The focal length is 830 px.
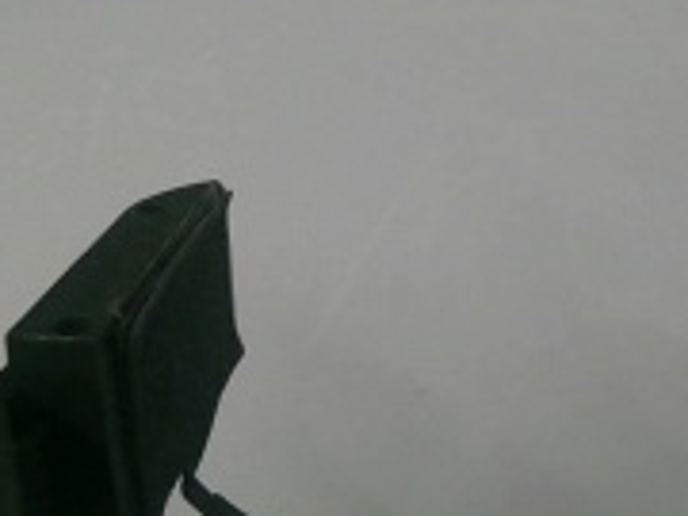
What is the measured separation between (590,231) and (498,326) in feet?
0.12

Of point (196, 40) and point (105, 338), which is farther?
point (196, 40)

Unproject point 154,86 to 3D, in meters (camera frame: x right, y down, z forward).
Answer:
(-0.057, -0.053, 0.258)

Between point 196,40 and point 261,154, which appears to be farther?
point 196,40

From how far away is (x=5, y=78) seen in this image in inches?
10.71

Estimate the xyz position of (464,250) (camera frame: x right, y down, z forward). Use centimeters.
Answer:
(2.9, -0.2, 19.6)

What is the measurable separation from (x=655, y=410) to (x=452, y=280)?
5.3 cm

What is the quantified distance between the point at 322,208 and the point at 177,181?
4.2 centimetres

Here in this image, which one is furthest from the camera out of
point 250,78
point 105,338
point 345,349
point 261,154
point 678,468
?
point 250,78

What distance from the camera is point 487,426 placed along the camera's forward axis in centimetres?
16.5

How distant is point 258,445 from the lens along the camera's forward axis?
171 mm

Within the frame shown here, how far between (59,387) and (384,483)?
99 mm

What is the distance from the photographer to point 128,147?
240 mm

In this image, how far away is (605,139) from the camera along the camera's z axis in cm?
21.4

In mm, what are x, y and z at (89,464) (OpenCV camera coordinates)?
(-22, 18, 75)

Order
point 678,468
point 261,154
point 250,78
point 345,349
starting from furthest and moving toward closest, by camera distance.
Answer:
point 250,78 → point 261,154 → point 345,349 → point 678,468

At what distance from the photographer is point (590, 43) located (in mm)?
241

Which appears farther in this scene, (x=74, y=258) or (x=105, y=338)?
(x=74, y=258)

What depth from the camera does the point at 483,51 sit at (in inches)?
9.73

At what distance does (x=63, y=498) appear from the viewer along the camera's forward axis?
0.250 ft

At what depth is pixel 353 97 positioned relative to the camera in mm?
241

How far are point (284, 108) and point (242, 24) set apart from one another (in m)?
0.05
